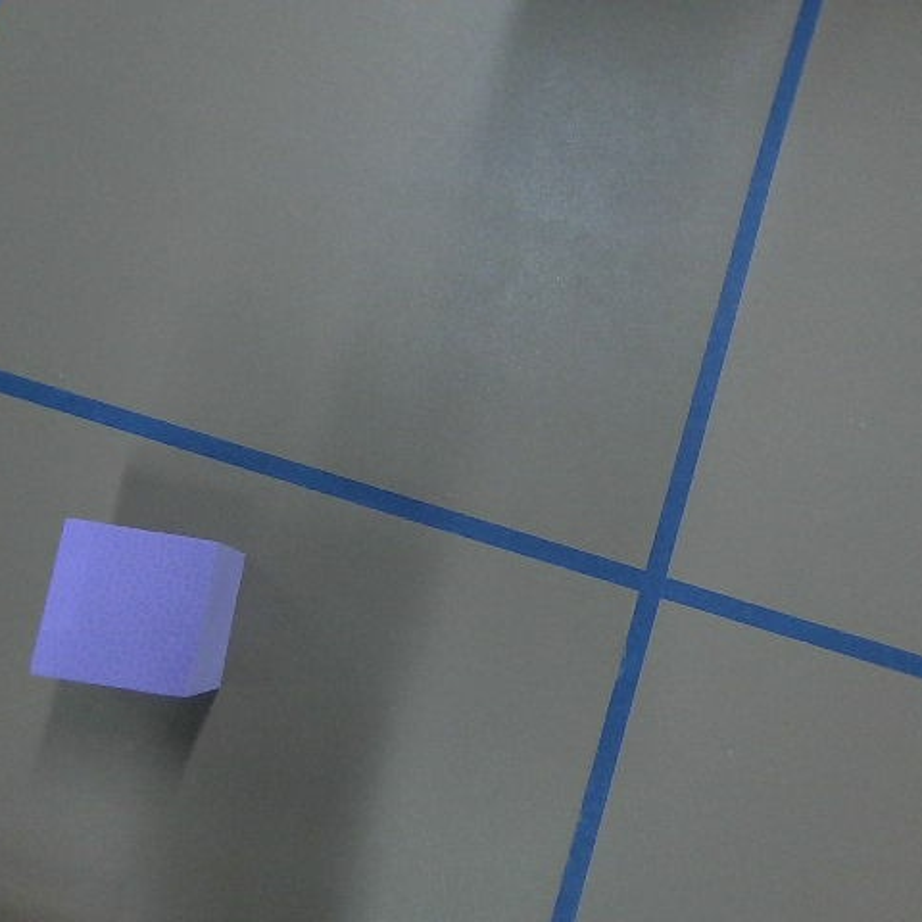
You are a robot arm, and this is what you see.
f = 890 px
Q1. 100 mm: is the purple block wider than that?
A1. no

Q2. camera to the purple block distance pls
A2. Maybe 344 mm.

